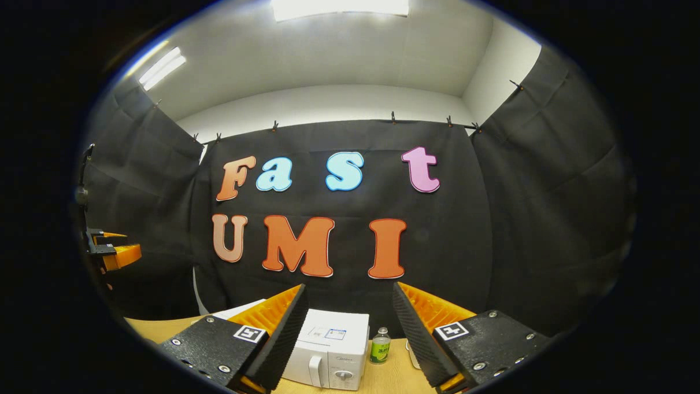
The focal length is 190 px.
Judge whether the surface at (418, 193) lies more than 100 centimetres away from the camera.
No

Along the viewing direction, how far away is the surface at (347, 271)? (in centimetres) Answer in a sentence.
The surface at (347, 271) is at a depth of 68.2 centimetres.

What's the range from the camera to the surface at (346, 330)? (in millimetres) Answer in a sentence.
The surface at (346, 330) sits 359 millimetres from the camera.

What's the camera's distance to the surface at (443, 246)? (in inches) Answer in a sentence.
The surface at (443, 246) appears at a camera distance of 26.7 inches.

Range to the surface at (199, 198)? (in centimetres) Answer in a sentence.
Relative to the camera, the surface at (199, 198) sits at a depth of 87.5 centimetres.

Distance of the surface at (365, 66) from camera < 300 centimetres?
Yes

